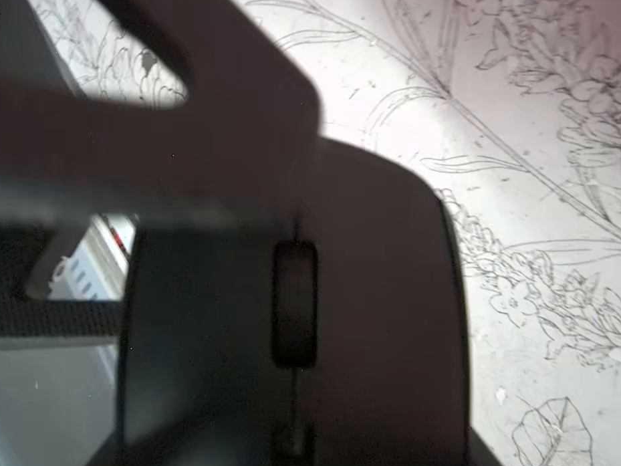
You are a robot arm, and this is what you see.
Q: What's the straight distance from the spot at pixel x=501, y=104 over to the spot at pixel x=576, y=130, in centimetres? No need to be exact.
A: About 3 cm.
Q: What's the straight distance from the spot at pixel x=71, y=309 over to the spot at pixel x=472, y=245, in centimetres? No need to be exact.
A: About 18 cm.
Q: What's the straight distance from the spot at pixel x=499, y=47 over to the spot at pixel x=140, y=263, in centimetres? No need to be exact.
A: About 18 cm.
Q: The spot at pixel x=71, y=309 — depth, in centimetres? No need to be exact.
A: About 12 cm.
